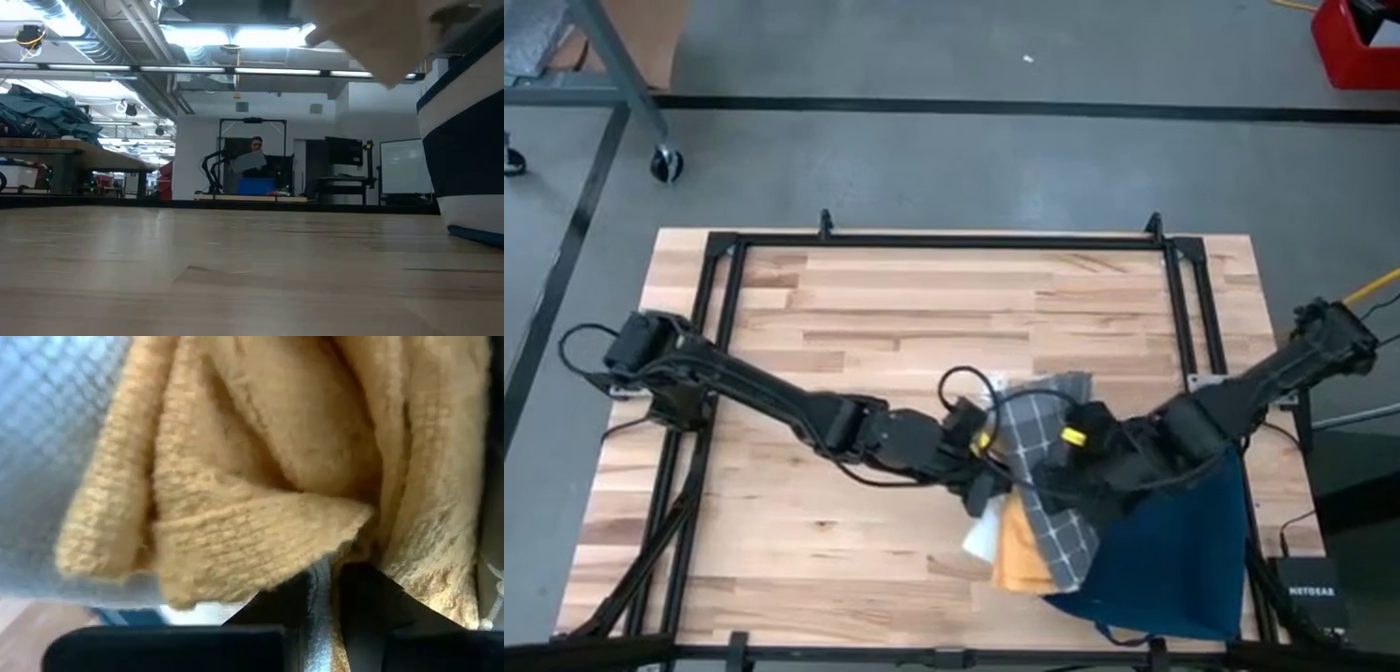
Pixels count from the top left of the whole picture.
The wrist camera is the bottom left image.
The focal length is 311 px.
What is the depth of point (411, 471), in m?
0.082
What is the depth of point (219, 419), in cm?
8.2
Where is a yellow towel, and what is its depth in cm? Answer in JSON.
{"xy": [262, 480], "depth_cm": 8.8}
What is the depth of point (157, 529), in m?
0.081
